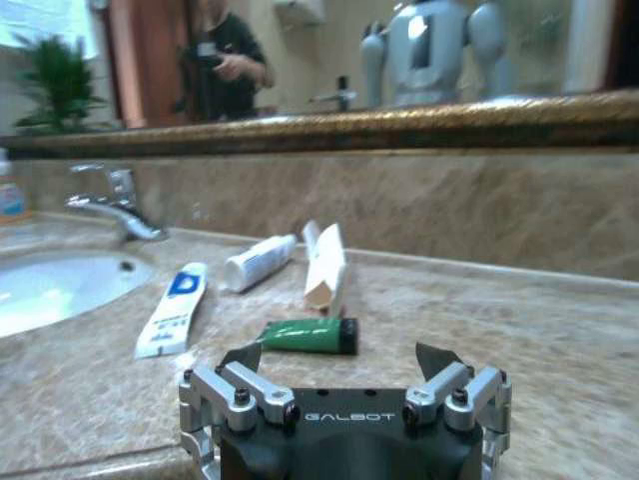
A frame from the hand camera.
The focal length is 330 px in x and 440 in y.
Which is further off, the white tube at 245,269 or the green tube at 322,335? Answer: My answer is the white tube.
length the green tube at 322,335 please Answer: close to 3.7 inches
